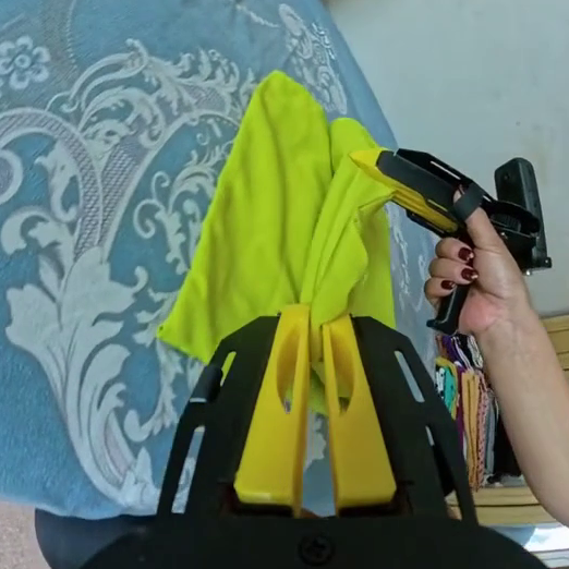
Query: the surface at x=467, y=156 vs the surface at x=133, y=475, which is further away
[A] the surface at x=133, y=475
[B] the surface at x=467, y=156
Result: B
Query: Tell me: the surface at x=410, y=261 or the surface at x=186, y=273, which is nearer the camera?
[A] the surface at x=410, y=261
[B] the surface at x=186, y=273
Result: B
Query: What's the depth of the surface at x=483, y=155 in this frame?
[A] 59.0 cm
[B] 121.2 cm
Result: B
